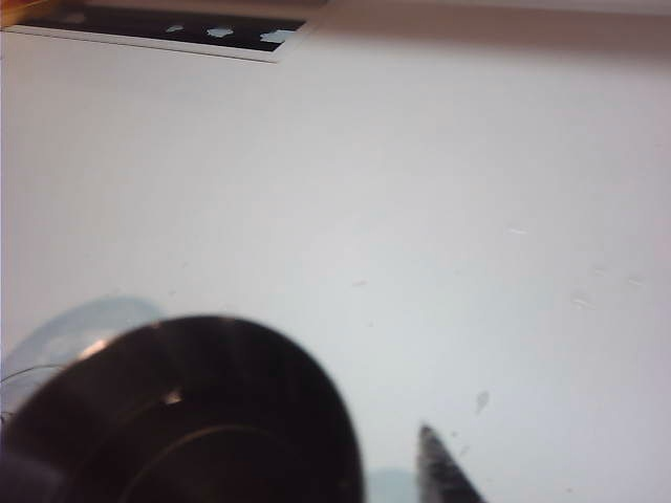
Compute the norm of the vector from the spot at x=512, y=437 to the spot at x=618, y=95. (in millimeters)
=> 229 millimeters
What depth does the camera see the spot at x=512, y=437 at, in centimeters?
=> 16.5 centimeters
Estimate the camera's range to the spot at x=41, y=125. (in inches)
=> 14.3 inches
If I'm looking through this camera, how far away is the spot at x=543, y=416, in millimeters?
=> 168 millimeters
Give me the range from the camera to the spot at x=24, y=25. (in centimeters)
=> 52.2 centimeters
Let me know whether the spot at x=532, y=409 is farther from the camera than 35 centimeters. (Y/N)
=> N
